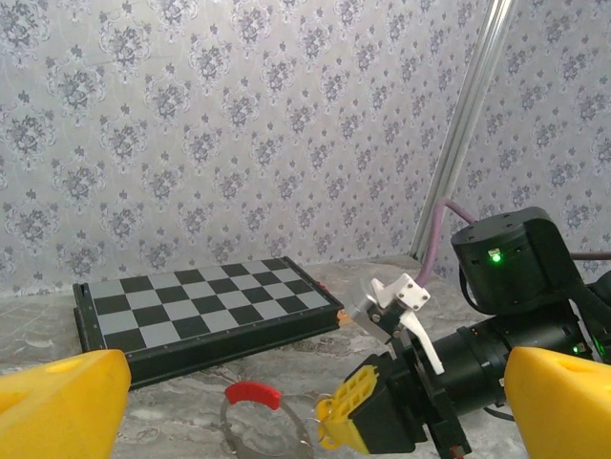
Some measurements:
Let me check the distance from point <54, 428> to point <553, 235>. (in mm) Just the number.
278
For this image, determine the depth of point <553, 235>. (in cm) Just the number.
24.8
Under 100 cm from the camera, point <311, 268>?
yes
